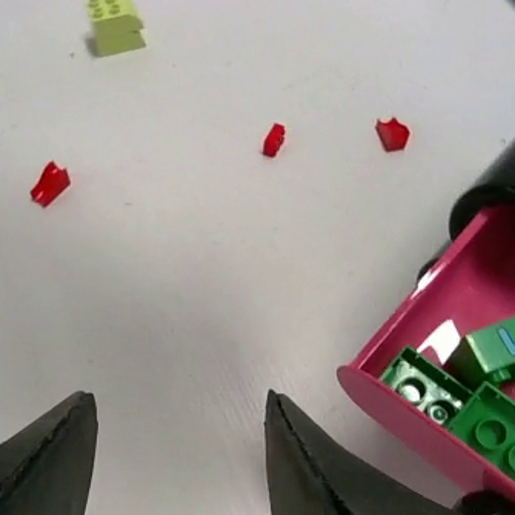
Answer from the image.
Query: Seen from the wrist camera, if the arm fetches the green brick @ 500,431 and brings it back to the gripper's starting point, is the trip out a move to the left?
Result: no
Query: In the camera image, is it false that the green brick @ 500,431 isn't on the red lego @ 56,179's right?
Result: yes
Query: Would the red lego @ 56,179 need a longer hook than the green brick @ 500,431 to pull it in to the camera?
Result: yes
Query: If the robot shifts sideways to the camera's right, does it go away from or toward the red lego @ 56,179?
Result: away from
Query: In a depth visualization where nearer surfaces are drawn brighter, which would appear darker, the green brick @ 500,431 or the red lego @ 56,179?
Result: the red lego
